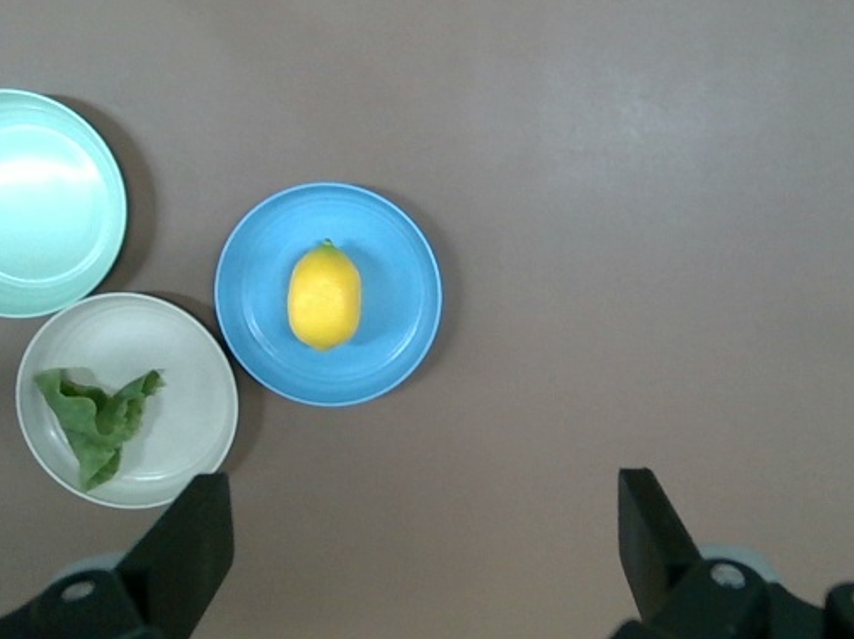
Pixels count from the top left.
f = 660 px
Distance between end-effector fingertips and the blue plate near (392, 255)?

My estimate: 435 mm.

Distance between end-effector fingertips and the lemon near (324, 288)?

My estimate: 393 mm.

